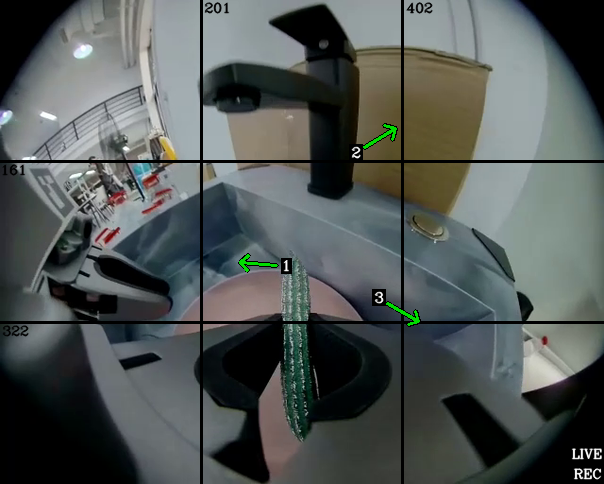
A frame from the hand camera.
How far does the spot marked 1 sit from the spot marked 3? 29.0 cm
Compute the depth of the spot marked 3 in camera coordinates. 11.1 cm
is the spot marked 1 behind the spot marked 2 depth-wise yes
